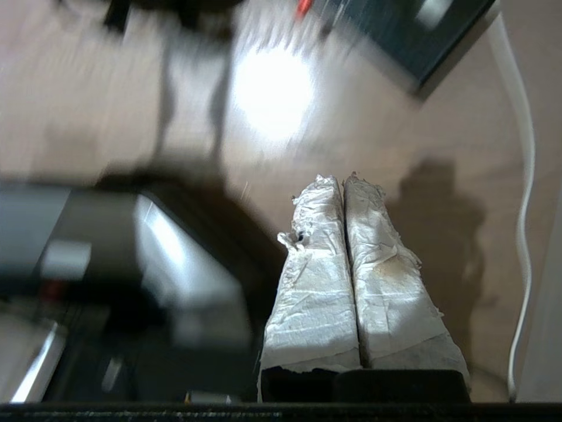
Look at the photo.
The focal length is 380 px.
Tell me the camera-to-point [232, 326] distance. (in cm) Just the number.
45.9
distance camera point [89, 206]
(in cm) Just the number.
43.7
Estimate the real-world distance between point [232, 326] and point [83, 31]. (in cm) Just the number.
55.4
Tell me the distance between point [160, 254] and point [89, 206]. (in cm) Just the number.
9.4
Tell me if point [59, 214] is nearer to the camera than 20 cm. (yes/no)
no
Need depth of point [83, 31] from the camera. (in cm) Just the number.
66.0
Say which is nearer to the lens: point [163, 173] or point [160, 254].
point [160, 254]
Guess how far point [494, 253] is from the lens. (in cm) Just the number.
64.2
